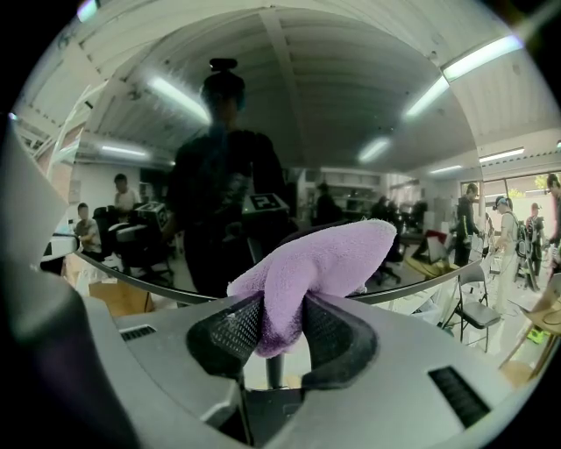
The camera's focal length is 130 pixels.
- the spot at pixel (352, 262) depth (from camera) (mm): 96
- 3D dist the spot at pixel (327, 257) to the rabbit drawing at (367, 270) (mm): not visible
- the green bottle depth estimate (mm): not in frame
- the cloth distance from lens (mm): 94
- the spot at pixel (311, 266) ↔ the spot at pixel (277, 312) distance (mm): 44
